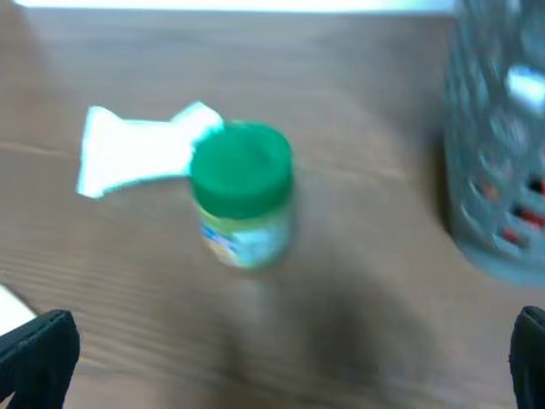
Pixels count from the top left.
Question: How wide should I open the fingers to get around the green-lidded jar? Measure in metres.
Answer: 0.060 meters

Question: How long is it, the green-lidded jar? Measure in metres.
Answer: 0.101 meters

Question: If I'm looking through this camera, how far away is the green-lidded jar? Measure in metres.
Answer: 0.233 meters

